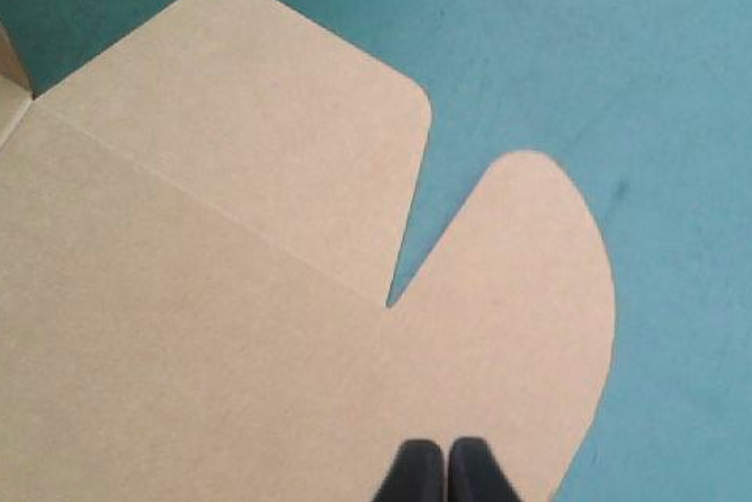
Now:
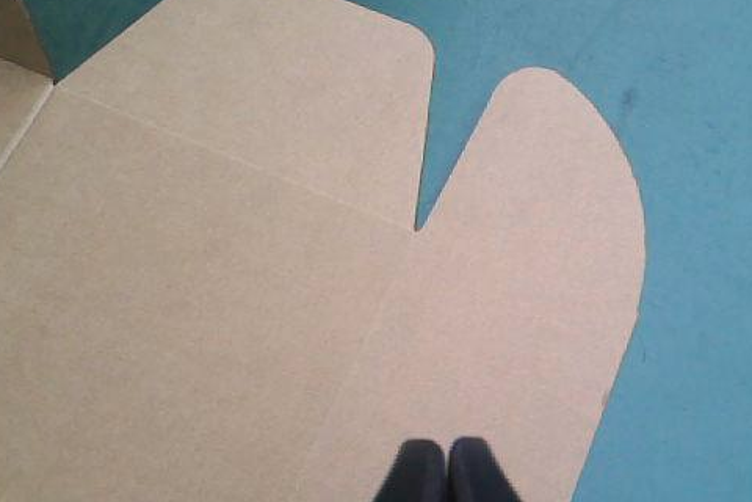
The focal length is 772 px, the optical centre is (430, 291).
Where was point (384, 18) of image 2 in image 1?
[385, 65]
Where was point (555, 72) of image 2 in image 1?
[550, 158]
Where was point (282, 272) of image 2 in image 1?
[251, 334]
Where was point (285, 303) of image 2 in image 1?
[251, 367]
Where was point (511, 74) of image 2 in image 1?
[505, 154]
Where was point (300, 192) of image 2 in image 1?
[277, 250]
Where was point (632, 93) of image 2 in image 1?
[625, 183]
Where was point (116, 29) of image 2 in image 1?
[103, 42]
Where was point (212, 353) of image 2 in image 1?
[173, 410]
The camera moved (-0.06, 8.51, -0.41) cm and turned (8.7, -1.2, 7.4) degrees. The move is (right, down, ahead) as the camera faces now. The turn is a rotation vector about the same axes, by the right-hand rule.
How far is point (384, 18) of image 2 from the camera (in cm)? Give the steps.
In image 1: (385, 65)
Lens distortion: small
Without the rotation = (385, 65) rotated by (-8.7, 1.2, -7.4) degrees = (382, 194)
Shift in y = 194 - 18 = 176 px
Pixels from centre = 194 - 291 = -97 px
Depth = (focal length × move down - pixels from centre × move ahead) / shift = (772 × 8.51 - (-97) × (-0.41)) / 176 = (6569.72 - 39.77) / 176 = 6529.95 / 176 = 37.1 cm
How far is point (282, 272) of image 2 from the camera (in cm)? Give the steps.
In image 1: (251, 334)
Lens distortion: small
Without the rotation = (251, 334) rotated by (-8.7, 1.2, -7.4) degrees = (279, 475)
Shift in y = 475 - 272 = 203 px
Pixels from centre = 475 - 291 = 184 px
Depth = (focal length × move down - pixels from centre × move ahead) / shift = (772 × 8.51 - 184 × (-0.41)) / 203 = (6569.72 - (-75.44)) / 203 = 6645.16 / 203 = 32.7 cm
